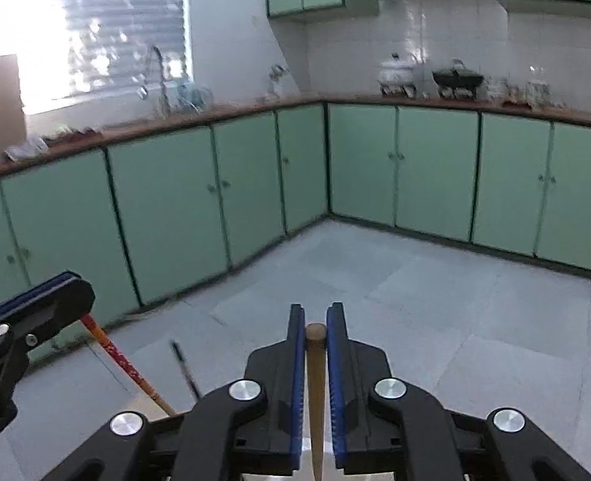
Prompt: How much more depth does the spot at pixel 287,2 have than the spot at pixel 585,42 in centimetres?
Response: It's 72 cm farther away.

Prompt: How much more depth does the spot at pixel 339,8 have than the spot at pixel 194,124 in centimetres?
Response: It's 53 cm farther away.

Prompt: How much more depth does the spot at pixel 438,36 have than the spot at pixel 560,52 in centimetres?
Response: It's 46 cm farther away.

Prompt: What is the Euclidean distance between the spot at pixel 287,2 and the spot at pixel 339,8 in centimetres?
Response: roughly 40 cm

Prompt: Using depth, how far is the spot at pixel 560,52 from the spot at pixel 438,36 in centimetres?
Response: I get 81 cm.

